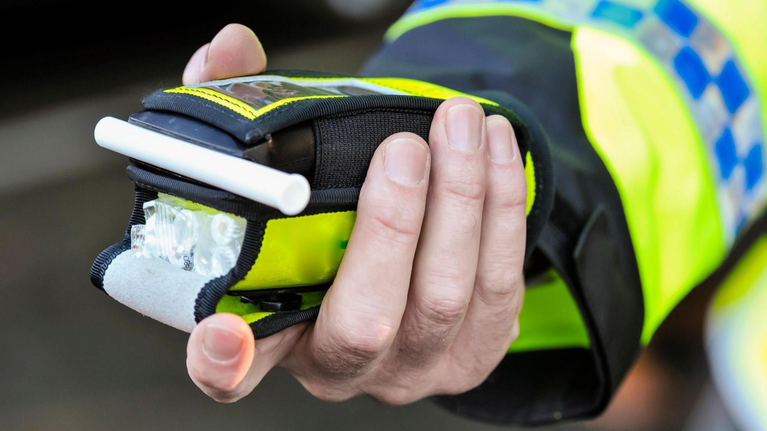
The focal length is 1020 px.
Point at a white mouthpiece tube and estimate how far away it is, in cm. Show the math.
Location: (205, 165)
Edge pixels: (97, 129), (308, 199)
Apparent span = √((308 − 97)² + (199 − 129)²) = 222 px
Actual span ≈ 6.4 cm
Depth = focal length × actual span ÷ apparent span = 1020 × 6.4 ÷ 222 = 29.4 cm
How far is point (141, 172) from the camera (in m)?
0.318
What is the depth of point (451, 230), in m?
0.341
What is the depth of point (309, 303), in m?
0.343
